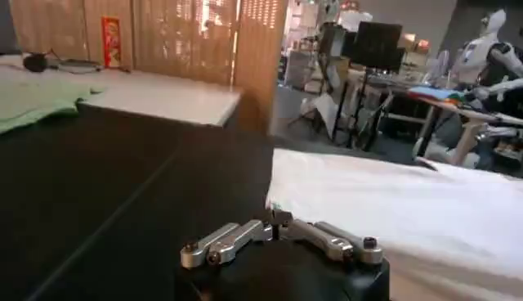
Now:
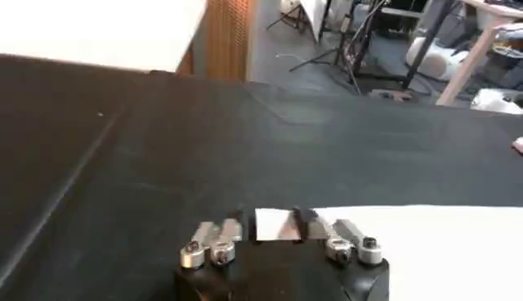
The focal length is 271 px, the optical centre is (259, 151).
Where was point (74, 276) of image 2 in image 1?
[174, 189]
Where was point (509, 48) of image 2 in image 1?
[510, 150]
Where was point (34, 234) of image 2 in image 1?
[155, 176]
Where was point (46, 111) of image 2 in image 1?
[153, 137]
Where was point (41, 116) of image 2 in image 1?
[151, 138]
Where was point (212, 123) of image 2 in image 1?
[240, 149]
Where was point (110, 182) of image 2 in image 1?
[187, 164]
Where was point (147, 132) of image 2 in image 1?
[205, 149]
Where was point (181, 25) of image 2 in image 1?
[224, 107]
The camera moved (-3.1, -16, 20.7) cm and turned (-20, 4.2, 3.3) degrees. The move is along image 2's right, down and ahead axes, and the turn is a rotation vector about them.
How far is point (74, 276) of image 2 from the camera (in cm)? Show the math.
In image 1: (174, 189)
Lens distortion: small
Without the rotation = (174, 189) rotated by (20, -4.2, -3.3) degrees = (150, 99)
Parallax in y = 99 - 276 = -177 px
Pixels from centre = 99 - 151 = -52 px
Depth = (focal length * move down - pixels from centre * move ahead) / parallax = (271 * (-16) - (-52) * 20.7) / (-177) = (-4336 - (-1076.4)) / (-177) = -3259.6 / (-177) = 18.4 cm
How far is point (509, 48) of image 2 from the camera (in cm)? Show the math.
In image 1: (510, 150)
Lens distortion: small
Without the rotation = (510, 150) rotated by (20, -4.2, -3.3) degrees = (488, 40)
Parallax in x = 488 - 509 = -21 px
Pixels from centre = 488 - 259 = 229 px
Depth = (focal length * move right - pixels from centre * move ahead) / parallax = (271 * (-3.1) - 229 * 20.7) / (-21) = (-840.1 - 4740.3) / (-21) = -5580.4 / (-21) = 265.7 cm
